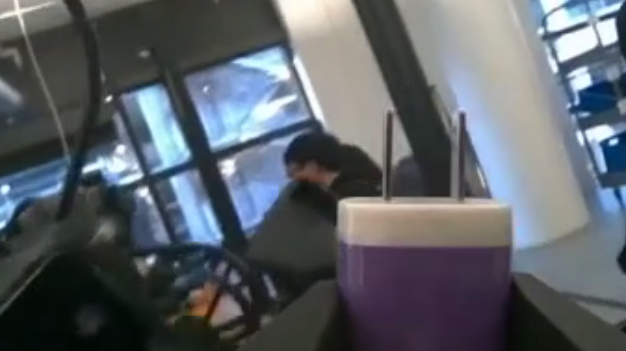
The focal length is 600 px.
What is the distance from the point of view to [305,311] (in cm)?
8.9

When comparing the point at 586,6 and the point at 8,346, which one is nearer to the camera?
the point at 8,346

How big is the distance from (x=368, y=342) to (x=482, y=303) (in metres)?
0.019

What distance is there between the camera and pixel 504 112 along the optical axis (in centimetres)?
425.8

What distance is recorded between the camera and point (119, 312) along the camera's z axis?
0.628ft

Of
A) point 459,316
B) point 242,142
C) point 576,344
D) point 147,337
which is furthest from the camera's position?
point 242,142

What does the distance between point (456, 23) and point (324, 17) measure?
98.4 cm

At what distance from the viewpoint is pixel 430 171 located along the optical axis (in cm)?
64.2

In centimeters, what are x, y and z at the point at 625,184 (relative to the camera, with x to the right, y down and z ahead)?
(231.5, 6.7, 425.1)

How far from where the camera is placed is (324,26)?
14.983ft

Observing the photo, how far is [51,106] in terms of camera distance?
15.157ft

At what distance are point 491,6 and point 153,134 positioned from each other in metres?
2.569

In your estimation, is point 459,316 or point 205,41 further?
point 205,41

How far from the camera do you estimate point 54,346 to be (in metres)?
0.179

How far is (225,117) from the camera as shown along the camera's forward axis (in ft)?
15.020

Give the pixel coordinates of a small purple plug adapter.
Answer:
(422, 257)

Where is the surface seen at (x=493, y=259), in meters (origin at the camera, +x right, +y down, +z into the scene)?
(0.029, 0.014, 0.096)

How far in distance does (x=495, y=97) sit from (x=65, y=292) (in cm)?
437.3
